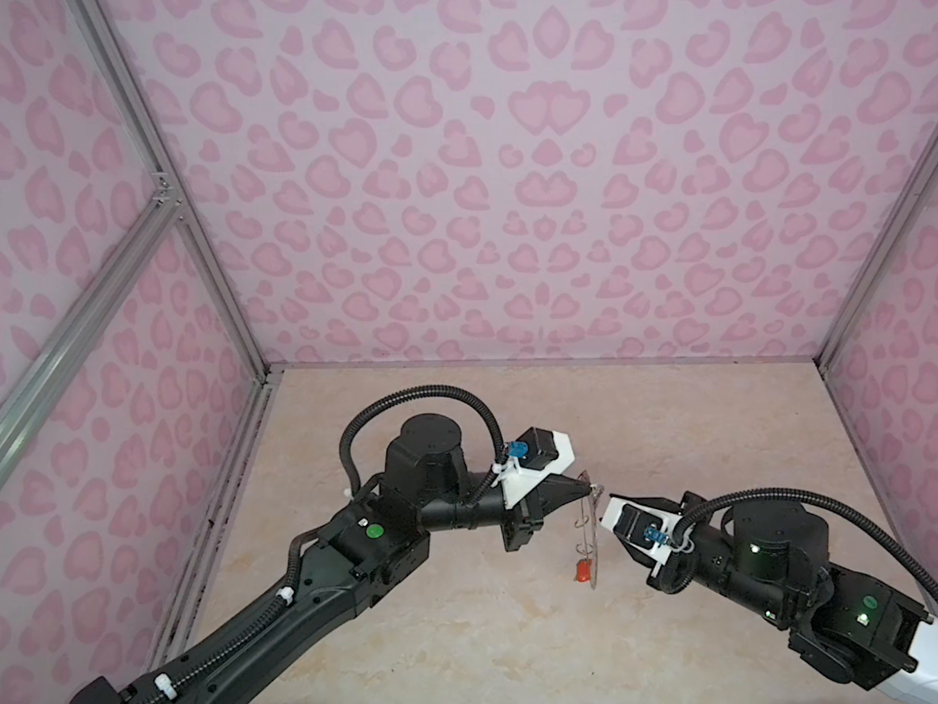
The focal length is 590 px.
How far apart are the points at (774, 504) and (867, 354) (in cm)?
81.7
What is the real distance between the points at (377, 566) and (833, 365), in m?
1.101
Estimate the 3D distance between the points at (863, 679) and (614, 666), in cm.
41.2
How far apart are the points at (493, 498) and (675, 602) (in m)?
0.458
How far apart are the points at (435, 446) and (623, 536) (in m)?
0.227
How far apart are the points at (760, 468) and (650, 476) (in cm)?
20.4
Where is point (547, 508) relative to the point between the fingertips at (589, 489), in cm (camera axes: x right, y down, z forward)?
-4.6, 2.0, -0.6
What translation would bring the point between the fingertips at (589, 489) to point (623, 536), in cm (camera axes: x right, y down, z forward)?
3.2, 4.4, -3.7
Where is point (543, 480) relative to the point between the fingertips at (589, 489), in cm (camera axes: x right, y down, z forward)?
-5.5, -1.9, -8.7
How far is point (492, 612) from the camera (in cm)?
89.9
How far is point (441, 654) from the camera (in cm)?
86.2
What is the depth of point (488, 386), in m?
1.191
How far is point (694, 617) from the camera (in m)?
0.897
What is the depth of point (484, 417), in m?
0.524
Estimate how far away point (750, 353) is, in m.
1.252
